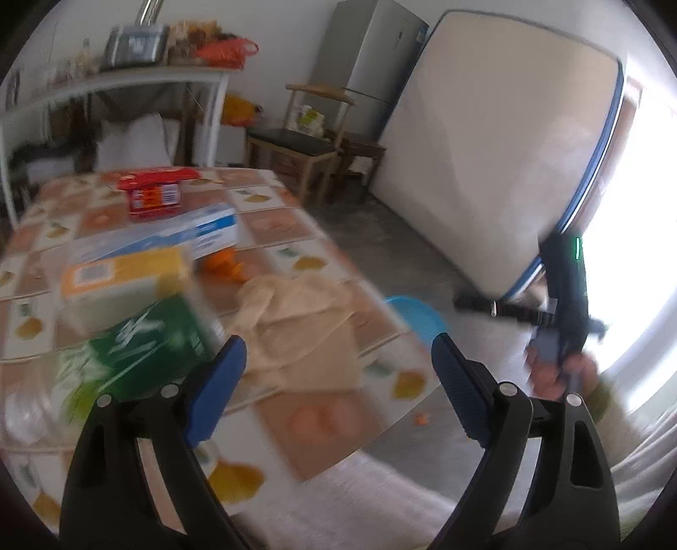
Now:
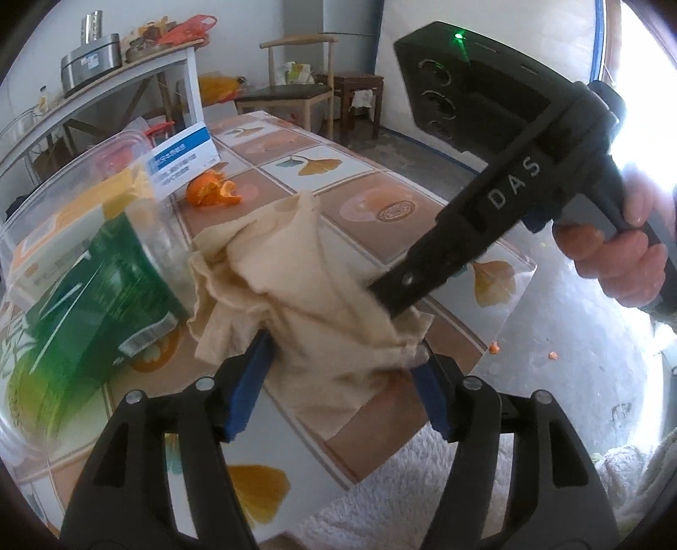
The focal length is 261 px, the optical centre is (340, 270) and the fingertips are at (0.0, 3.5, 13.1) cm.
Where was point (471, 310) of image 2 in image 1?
[385, 400]
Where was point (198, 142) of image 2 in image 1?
[226, 224]
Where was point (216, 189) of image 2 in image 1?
[229, 265]
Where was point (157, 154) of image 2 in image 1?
[194, 227]
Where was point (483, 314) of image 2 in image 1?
[394, 403]
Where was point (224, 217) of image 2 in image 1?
[234, 292]
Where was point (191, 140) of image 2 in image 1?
[221, 221]
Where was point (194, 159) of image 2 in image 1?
[219, 237]
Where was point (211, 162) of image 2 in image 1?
[232, 242]
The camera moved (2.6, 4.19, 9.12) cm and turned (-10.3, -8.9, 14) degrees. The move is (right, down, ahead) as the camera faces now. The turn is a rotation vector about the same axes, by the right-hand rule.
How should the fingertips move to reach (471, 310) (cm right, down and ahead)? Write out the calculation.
In image 1: (385, 400)
Lens distortion: large, but it has little effect on this depth
Corrected for the turn = (385, 400) rotated by (10.3, 8.9, -14) degrees = (448, 332)
Disparity in x = 448 - 471 = -23 px
Pixels from centre = 448 - 340 = 108 px
Depth = (focal length * move right - pixels from centre * move ahead) / disparity = (261 * 2.6 - 108 * 9.12) / (-23) = (678.6 - 984.96) / (-23) = -306.36 / (-23) = 13.3 cm
Right of the camera ≈ 7.5 cm
Down from the camera ≈ 2.3 cm
Offset = (right, down, depth) - fingertips = (7.5, 2.3, 13.3) - (0.0, 3.5, 13.1) = (7.5, -1.2, 0.2) cm
Is that point where the fingertips would close? no
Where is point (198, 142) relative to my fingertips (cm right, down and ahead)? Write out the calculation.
In image 1: (226, 224)
Lens distortion: too large to triangulate
Depth ≈ 18.8 cm
Right of the camera ≈ -12.7 cm
Down from the camera ≈ -11.5 cm
Offset = (right, down, depth) - fingertips = (-12.7, -11.5, 18.8) - (0.0, 3.5, 13.1) = (-12.7, -15.0, 5.7) cm
Is that point where the fingertips would close? no
